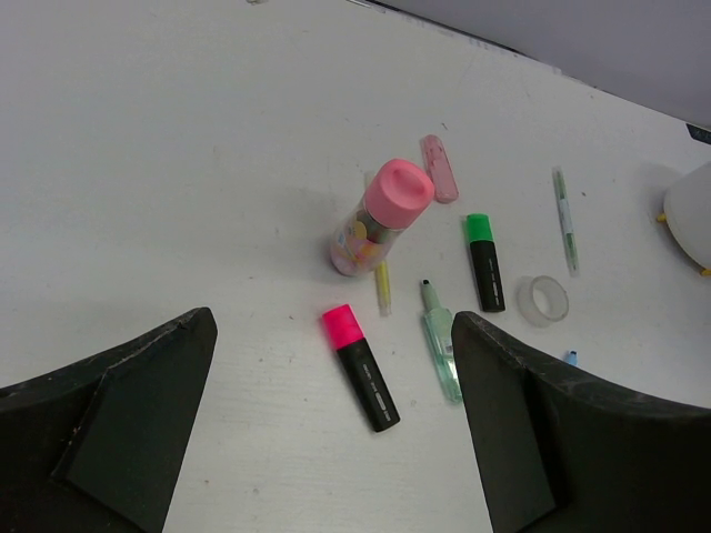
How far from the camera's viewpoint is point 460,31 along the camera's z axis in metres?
0.64

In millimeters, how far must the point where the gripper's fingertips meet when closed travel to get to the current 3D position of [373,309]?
246

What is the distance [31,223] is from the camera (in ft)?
1.07

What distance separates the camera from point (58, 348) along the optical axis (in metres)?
0.30

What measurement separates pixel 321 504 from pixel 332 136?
342 mm

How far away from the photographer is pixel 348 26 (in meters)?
0.54

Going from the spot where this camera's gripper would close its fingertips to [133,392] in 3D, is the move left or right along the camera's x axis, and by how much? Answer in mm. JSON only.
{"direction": "left", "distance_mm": 42}

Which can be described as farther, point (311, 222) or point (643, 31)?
point (643, 31)

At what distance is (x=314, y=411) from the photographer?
340mm

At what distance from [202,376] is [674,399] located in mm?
529

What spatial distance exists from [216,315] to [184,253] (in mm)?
59

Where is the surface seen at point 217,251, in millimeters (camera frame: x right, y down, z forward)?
(-109, -16, 366)

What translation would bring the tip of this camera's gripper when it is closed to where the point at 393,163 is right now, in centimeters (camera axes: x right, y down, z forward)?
(3.7, -8.9, 14.4)

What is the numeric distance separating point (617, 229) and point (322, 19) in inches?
17.77

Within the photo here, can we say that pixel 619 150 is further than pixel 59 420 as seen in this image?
Yes

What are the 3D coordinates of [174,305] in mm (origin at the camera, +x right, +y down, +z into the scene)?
(-133, 27, 337)

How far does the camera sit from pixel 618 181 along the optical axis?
592 millimetres

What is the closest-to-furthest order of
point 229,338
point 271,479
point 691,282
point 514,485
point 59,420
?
point 59,420 → point 514,485 → point 271,479 → point 229,338 → point 691,282

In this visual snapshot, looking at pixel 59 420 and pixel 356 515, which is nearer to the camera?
pixel 59 420

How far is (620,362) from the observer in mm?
464

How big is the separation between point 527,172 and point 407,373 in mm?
313

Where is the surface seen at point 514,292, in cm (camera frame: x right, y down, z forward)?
(17.5, 2.3, 45.5)

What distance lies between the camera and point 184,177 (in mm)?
383

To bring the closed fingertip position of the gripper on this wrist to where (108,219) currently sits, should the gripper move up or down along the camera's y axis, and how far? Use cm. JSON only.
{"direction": "up", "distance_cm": 5.8}

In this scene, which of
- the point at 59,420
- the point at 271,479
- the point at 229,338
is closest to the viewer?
the point at 59,420

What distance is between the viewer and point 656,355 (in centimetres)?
48.6

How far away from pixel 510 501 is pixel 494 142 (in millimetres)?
510
